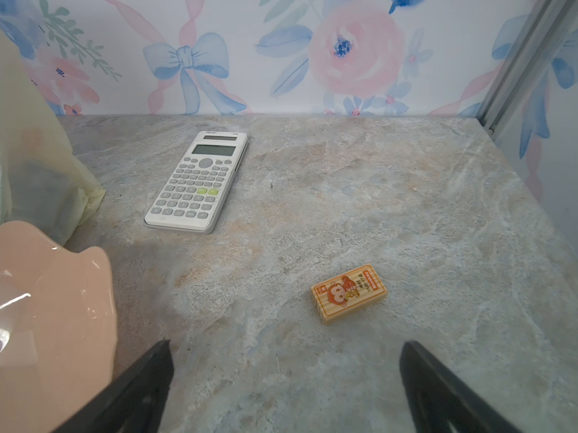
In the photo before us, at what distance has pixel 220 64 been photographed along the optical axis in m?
0.404

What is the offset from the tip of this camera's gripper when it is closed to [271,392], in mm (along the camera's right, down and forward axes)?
(-11, 72, 86)

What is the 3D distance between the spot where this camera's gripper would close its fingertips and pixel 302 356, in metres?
0.114

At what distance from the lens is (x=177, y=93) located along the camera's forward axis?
44.2 centimetres

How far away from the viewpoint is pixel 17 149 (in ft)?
0.800

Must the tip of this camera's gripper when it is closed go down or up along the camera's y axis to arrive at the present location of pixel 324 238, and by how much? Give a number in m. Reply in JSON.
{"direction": "up", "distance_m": 0.028}

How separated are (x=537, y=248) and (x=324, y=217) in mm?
211

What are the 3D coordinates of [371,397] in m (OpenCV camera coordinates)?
(0.060, 0.123, 0.176)

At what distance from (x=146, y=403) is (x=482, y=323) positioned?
0.244m

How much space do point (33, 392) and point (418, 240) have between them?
351 millimetres

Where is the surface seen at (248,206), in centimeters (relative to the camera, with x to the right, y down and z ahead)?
(-5.0, -1.1, 29.3)

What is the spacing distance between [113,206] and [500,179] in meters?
0.483

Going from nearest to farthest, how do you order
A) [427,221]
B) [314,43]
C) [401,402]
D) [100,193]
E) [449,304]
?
[401,402]
[449,304]
[427,221]
[100,193]
[314,43]

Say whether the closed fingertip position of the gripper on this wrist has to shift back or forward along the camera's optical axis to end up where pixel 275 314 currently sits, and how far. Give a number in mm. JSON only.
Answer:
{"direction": "forward", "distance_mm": 120}

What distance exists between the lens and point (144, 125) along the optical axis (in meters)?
0.418

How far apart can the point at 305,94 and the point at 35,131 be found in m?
0.364

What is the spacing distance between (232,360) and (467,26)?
0.486 m

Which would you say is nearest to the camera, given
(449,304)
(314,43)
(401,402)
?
(401,402)

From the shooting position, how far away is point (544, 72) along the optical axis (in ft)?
1.104

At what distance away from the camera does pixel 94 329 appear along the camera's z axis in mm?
172

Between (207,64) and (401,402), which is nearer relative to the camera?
(401,402)

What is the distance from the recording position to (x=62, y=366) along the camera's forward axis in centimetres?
18.6

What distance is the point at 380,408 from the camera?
172mm

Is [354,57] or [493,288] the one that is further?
[354,57]

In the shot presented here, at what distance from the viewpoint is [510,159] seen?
0.387 metres

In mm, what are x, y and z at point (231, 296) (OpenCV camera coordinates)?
(-54, 70, 226)
